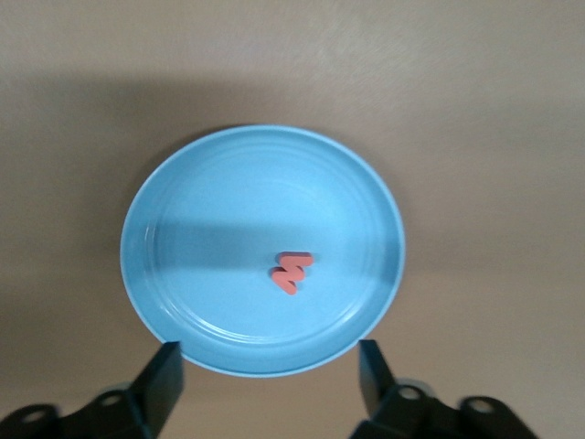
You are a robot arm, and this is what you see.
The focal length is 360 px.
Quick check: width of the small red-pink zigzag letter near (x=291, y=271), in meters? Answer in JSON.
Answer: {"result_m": 0.024}
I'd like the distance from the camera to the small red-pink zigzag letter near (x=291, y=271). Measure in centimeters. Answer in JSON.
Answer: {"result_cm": 26.4}
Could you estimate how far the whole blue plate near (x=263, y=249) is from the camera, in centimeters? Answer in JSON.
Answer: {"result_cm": 26.0}
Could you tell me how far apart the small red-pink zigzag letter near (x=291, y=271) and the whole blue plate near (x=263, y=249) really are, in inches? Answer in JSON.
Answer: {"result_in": 1.0}
